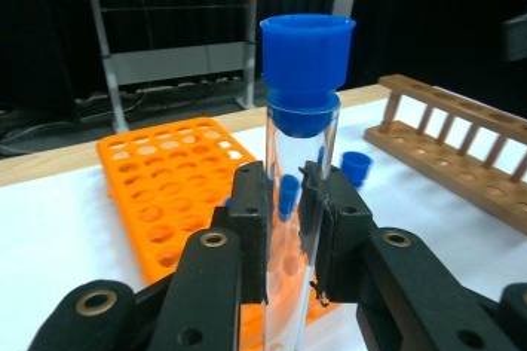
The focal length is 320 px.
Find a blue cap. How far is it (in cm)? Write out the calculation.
Position in the image: (305, 60)
Edge pixels: (263, 75), (345, 75)
Size in pixels = 345 − 263 = 82 px
Actual size ≈ 1.3 cm
Distance from the camera = focal length × actual size ÷ size in pixels = 320 × 1.3 ÷ 82 = 5.1 cm
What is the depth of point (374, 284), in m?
0.06
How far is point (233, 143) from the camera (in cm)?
32.0
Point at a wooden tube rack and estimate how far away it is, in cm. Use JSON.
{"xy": [475, 171], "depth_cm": 35.9}
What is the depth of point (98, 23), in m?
1.38
